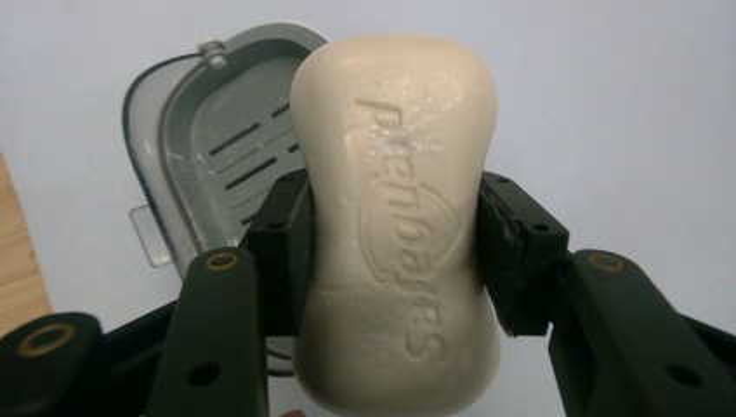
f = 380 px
How much distance separates the camera from the grey soap dish located at column 203, row 146?
A. 0.038 m B. 0.316 m C. 0.077 m D. 0.156 m
-> D.
please estimate depth for the spot at pixel column 382, row 195
A. 0.018 m B. 0.040 m C. 0.087 m D. 0.190 m
-> C.
Tell me the distance between the camera and the spot at pixel column 394, row 254.
A. 0.135 m B. 0.087 m C. 0.210 m
-> B.
camera distance: the spot at pixel column 542, row 68 less than the spot at pixel column 367, row 202?
A. No B. Yes
-> A.
Distance of the grey soap dish located at column 203, row 146 relative to the spot at pixel column 367, row 202?
A. 0.100 m B. 0.213 m C. 0.047 m D. 0.454 m
-> A.
Of the spot at pixel column 353, row 162 and the spot at pixel column 559, row 124, which is a longer way from the camera?
A. the spot at pixel column 353, row 162 B. the spot at pixel column 559, row 124
-> B.
depth from camera for the spot at pixel column 717, row 207
A. 0.362 m B. 0.197 m
-> B.
what is distance between the spot at pixel column 542, row 68 and the spot at pixel column 394, row 254
A. 0.483 m B. 0.165 m C. 0.236 m D. 0.338 m
-> B.
